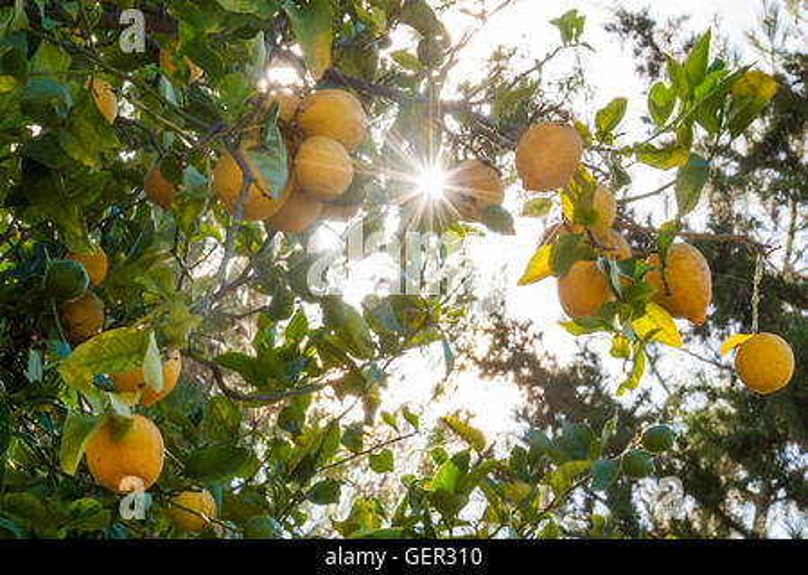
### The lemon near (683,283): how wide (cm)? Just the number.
6.5

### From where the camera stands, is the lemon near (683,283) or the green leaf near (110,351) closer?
green leaf

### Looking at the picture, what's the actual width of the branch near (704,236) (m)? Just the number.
0.005

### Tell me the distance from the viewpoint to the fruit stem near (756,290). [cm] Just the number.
115.6

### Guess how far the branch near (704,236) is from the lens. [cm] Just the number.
101.2

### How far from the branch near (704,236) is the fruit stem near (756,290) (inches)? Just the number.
7.2

